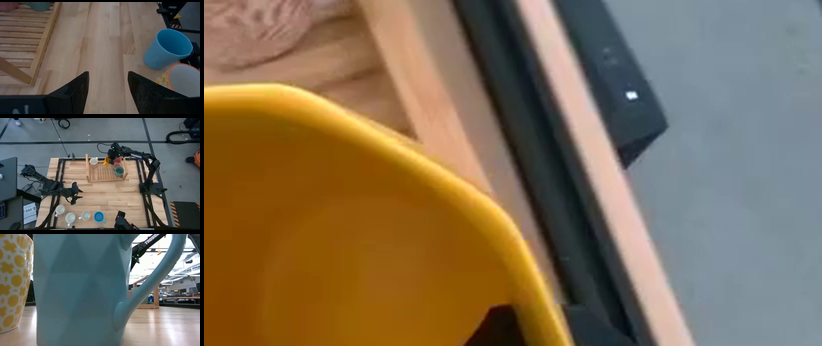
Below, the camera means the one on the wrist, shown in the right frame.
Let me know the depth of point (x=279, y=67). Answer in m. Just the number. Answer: 0.240
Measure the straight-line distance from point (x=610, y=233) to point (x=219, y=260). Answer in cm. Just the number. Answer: 14.4
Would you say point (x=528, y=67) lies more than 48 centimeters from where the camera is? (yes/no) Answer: no
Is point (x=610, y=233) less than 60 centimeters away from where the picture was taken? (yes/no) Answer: yes
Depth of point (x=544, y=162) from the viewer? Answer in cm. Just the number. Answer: 23.8
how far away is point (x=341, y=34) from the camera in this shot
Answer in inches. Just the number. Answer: 9.8
